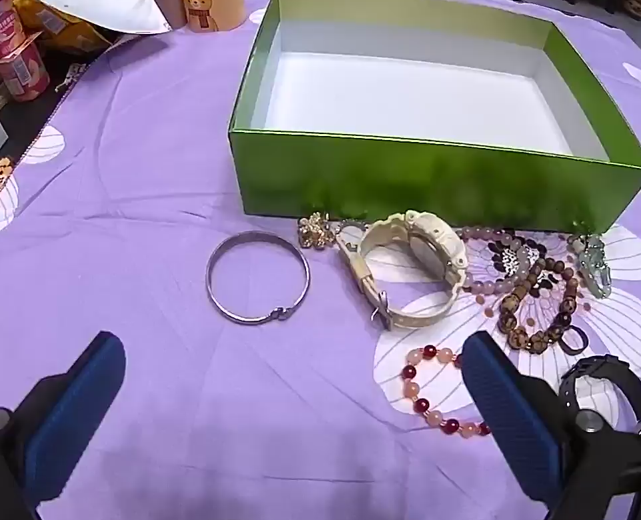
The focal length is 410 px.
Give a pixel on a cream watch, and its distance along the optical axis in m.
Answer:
(415, 268), 0.249 m

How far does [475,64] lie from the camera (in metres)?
0.362

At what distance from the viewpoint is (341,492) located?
0.183 metres

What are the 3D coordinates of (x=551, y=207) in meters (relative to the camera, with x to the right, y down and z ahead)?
(0.156, -0.031, 0.242)

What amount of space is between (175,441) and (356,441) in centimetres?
9.3

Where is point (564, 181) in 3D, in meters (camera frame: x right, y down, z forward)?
(0.153, -0.045, 0.219)

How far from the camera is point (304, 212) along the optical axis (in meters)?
0.260

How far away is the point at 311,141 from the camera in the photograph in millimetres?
207

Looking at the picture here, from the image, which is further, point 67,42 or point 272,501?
point 67,42

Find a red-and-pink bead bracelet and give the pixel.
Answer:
(432, 395)

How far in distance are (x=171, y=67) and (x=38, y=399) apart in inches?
14.68

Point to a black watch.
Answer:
(609, 395)

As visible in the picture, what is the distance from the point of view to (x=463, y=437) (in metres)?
0.197

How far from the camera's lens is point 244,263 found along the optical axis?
24.8cm

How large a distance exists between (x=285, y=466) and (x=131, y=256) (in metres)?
0.160

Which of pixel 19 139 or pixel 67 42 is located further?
pixel 67 42

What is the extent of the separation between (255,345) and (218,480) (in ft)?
0.257

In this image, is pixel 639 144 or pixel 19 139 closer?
pixel 639 144

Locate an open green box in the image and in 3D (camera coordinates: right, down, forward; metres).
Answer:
(439, 185), at (0.070, -0.043, 0.230)

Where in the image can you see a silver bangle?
(257, 278)

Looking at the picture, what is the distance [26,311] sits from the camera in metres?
0.220

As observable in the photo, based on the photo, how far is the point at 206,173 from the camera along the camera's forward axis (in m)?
0.284
